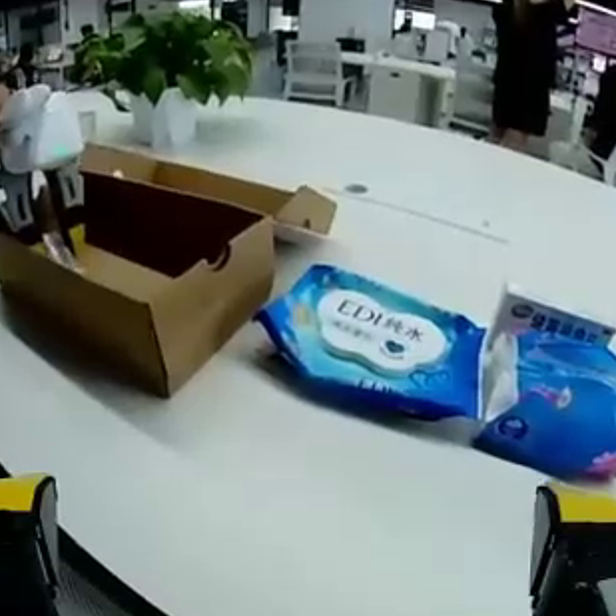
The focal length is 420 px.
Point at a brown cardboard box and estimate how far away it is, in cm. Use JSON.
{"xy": [160, 329], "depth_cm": 27.1}
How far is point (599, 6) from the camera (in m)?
3.493
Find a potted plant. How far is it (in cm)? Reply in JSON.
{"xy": [178, 60], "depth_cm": 71.3}
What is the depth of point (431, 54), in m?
4.649
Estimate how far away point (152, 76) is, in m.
0.667
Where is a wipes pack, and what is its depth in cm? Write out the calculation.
Pixel: (373, 345)
Opposite edges: (267, 306), (480, 386)
Apparent size = sqrt((480 - 267)^2 + (386 - 306)^2) = 228 px
Physical size: about 17.5 cm
Distance = focal length * physical size / apparent size = 420 * 17.5 / 228 = 32.2 cm
